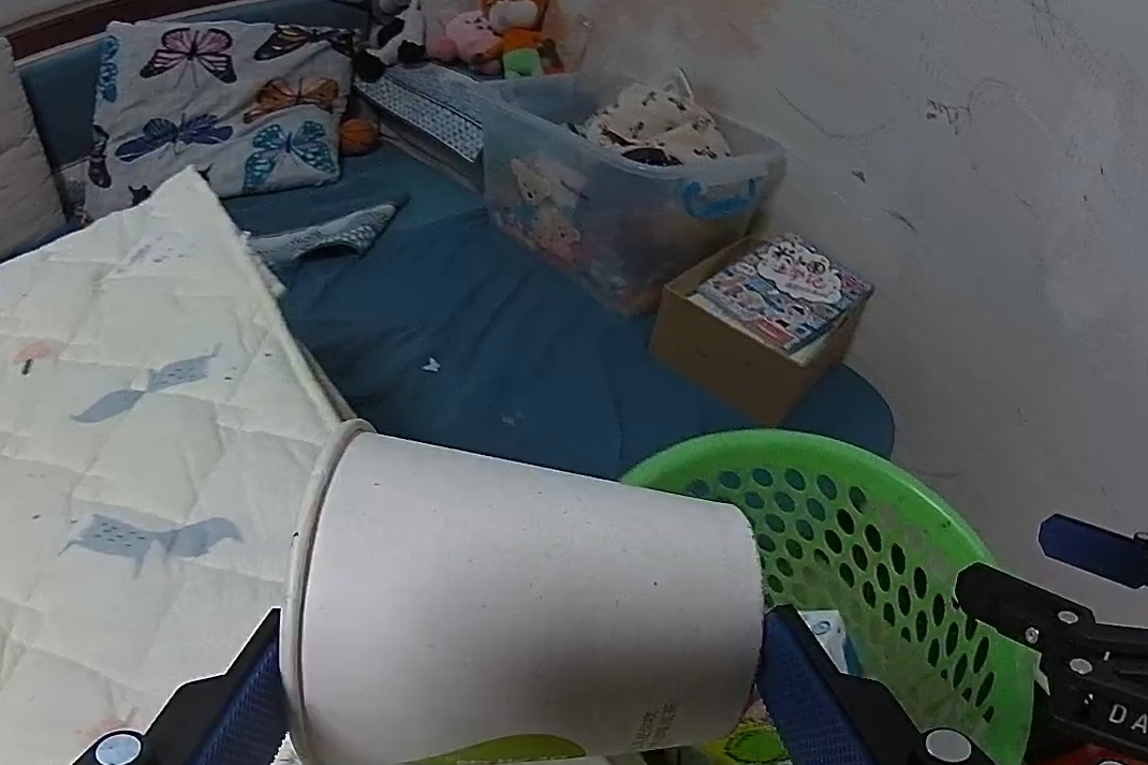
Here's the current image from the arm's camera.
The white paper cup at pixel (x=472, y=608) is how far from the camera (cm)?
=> 9.9 centimeters
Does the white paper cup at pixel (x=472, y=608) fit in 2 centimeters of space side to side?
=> Nope
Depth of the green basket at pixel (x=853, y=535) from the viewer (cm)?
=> 39.8 centimeters
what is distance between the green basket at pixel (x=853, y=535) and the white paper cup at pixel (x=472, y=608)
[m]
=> 0.376 meters
